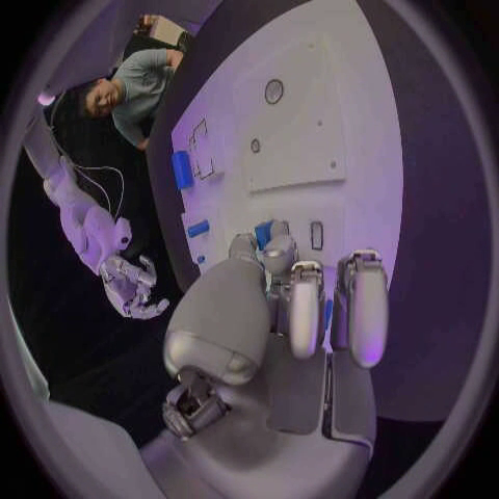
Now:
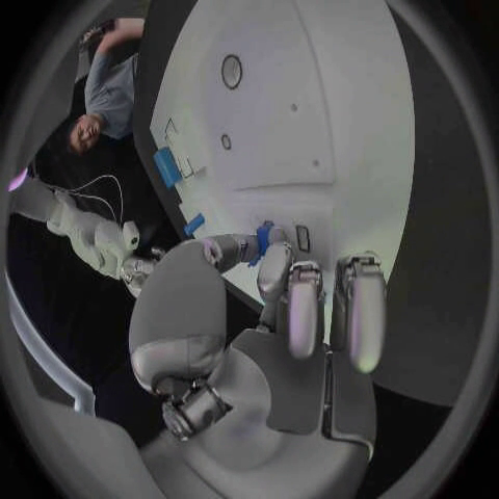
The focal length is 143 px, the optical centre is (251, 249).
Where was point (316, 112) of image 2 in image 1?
[335, 128]
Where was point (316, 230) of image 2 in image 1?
[328, 228]
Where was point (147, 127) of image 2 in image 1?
[168, 130]
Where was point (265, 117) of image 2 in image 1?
[296, 128]
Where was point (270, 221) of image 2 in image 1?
[285, 222]
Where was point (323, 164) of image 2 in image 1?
[339, 164]
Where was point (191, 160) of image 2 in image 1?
[215, 160]
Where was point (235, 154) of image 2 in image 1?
[263, 156]
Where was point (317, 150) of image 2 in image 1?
[334, 155]
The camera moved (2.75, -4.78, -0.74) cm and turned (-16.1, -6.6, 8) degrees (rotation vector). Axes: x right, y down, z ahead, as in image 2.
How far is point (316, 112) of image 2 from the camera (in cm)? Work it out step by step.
In image 1: (335, 128)
Lens distortion: too large to triangulate
Estimated depth ≈ 6.2 cm
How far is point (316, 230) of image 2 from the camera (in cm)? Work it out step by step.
In image 1: (328, 228)
Lens distortion: too large to triangulate
Estimated depth ≈ 11.0 cm
